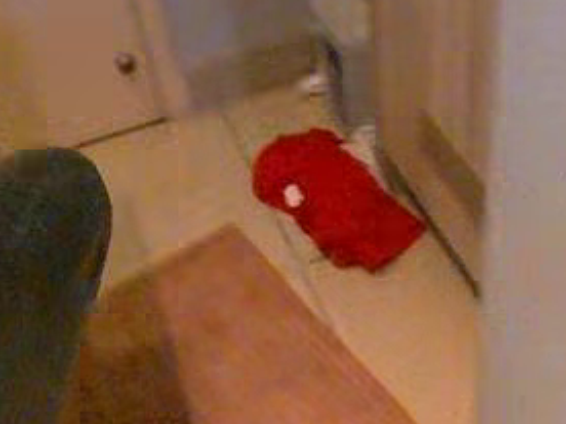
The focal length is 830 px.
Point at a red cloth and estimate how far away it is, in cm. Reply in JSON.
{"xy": [353, 220], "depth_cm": 104.6}
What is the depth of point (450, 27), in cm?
77.3
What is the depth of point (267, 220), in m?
1.11
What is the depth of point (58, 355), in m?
0.09
